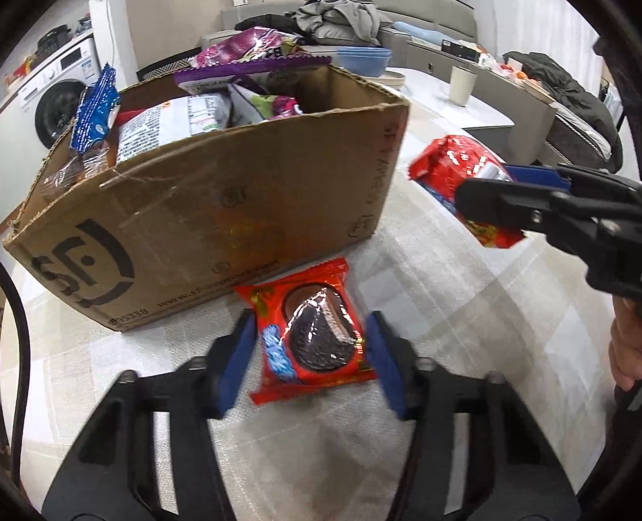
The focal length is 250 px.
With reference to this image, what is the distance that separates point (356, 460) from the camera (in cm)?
11.5

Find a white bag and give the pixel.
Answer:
(172, 121)

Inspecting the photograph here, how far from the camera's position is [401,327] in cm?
16.3

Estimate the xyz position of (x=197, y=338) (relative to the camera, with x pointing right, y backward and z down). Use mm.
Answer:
(-87, -158, 56)

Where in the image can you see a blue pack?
[93, 113]

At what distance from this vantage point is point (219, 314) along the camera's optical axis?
168 millimetres

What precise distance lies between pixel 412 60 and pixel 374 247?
7.224ft

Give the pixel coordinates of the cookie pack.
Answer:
(313, 335)

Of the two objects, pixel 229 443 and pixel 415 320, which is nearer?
pixel 229 443

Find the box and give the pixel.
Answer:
[204, 210]

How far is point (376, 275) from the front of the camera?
0.610 feet

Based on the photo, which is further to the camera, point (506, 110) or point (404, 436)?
point (506, 110)

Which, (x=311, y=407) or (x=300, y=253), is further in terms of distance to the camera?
(x=300, y=253)

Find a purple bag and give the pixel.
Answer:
[254,56]

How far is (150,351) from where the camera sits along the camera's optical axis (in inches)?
5.83

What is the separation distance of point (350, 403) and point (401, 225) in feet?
0.497

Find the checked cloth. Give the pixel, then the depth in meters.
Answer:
[461, 304], 0.171 meters

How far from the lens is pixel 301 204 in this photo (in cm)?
13.8

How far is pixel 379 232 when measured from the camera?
20.9 centimetres

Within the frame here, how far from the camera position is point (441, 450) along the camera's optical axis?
0.040 m

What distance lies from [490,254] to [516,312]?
60 millimetres

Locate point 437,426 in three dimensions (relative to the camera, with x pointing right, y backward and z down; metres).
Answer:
(0.029, -0.047, 0.041)

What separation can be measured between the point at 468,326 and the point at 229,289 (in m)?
0.180
